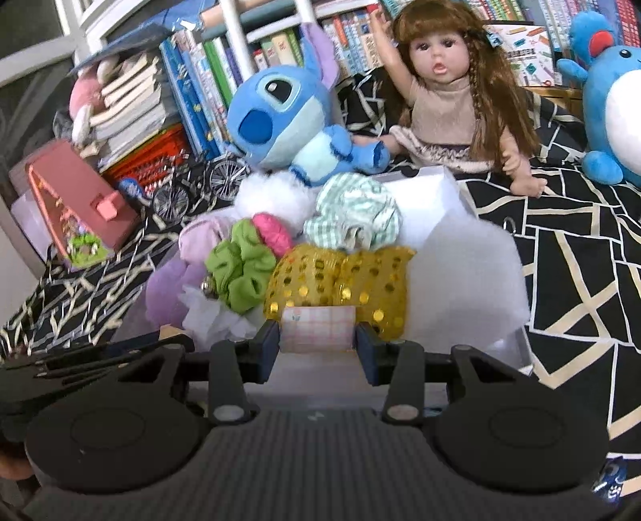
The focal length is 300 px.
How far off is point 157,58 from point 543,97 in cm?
62.1

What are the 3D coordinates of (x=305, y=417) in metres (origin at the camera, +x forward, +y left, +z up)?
(0.060, 0.003, -0.036)

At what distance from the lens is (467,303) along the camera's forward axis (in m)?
0.133

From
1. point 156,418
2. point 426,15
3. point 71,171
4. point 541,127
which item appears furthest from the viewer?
point 71,171

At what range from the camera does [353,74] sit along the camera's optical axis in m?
0.356

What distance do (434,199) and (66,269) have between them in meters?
0.688

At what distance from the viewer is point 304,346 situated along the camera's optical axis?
0.142 metres

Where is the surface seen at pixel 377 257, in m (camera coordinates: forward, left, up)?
(0.193, -0.039, -0.001)

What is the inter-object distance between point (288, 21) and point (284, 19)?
1.2 cm

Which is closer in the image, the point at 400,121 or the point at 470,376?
the point at 470,376

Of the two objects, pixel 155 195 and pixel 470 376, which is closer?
pixel 470 376

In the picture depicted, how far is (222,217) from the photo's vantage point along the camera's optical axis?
30.3cm

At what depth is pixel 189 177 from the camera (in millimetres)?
457

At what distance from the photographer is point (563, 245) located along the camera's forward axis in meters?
0.191

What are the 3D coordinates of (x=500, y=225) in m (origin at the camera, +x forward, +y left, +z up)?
(0.238, -0.170, 0.029)

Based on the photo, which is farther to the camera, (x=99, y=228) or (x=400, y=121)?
(x=99, y=228)

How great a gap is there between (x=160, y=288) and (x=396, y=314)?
8.05 inches

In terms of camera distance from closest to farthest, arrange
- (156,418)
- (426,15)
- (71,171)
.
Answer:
(156,418) < (426,15) < (71,171)

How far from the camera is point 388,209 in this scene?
0.651ft

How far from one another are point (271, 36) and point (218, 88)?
0.402 feet

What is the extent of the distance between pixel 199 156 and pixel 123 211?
19.7 cm

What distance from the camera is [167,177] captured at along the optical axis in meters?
0.474

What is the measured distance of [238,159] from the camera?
43.8cm
